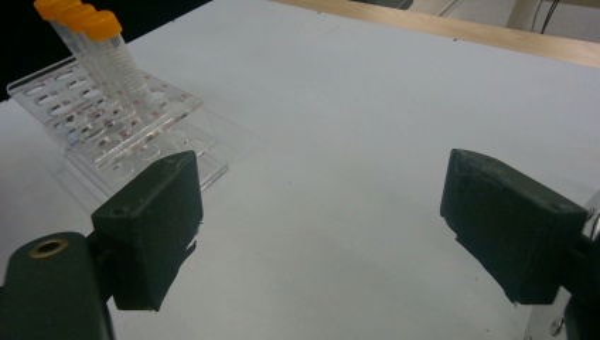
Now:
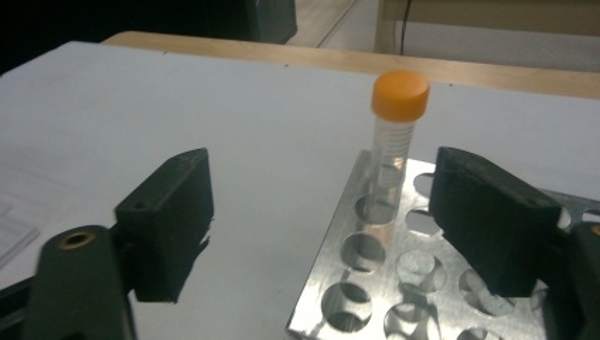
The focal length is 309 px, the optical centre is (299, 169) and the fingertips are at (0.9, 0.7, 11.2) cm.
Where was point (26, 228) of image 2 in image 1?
[219, 164]
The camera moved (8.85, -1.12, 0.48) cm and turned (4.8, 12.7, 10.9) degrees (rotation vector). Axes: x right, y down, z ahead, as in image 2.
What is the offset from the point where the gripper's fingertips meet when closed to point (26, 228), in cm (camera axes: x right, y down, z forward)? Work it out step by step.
Same point in image 1: (219, 164)
Lens distortion: small
Without the rotation = (219, 164) rotated by (-4.8, -12.7, -10.9) degrees = (143, 214)
Shift in x = 143 − 26 = 117 px
Pixels from centre = 143 − 299 = -156 px
Depth = (focal length × move right − pixels from centre × move ahead) ÷ shift = (309 × 8.85 − (-156) × 0.48) ÷ 117 = (2734.65 − (-74.88)) ÷ 117 = 2809.53 ÷ 117 = 24.0 cm
Right of the camera ≈ -21.5 cm
Down from the camera ≈ 4.6 cm
From the fingertips = (right, down, depth) − fingertips = (-21.5, 4.6, 24.0) − (0.9, 0.7, 11.2) = (-22.4, 3.9, 12.8) cm
Between the fingers? no
